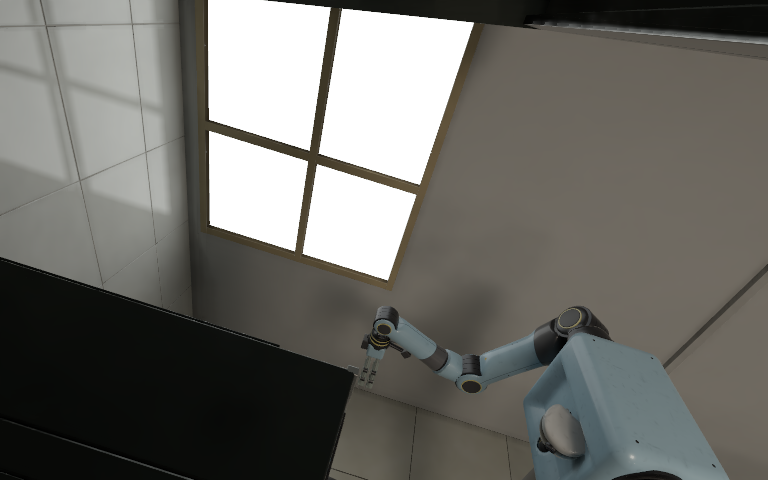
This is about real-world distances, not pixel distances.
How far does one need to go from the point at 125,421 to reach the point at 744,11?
55.8cm

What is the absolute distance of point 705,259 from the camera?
1554 millimetres

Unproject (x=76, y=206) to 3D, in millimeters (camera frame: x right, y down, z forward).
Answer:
(-1020, -111, 1223)

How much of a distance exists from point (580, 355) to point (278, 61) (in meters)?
1.43

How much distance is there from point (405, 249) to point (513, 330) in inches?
28.75

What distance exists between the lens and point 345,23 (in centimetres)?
134.8

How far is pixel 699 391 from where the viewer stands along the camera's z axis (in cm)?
192.2

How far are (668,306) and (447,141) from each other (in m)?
1.28

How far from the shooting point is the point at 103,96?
1.20 metres

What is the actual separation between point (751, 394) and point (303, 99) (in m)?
2.61

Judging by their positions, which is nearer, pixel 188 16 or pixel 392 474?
pixel 188 16

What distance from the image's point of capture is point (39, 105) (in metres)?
1.01

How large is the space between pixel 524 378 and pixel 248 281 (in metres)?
1.65

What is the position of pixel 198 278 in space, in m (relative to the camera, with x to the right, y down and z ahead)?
(-1.065, 0.221, 2.118)

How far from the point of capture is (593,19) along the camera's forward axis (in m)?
0.45

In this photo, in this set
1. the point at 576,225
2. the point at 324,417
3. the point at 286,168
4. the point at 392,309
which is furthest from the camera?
the point at 286,168

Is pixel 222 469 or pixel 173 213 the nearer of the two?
pixel 222 469

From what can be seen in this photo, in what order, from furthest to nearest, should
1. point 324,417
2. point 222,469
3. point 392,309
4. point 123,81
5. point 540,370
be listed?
point 540,370
point 123,81
point 392,309
point 324,417
point 222,469

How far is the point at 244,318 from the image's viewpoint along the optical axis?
2225mm

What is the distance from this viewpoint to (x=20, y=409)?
1.085 feet

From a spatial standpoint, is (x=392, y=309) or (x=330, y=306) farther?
(x=330, y=306)

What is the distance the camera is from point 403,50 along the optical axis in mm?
1362

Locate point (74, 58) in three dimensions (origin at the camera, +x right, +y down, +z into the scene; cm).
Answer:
(-89.3, -52.4, 106.4)
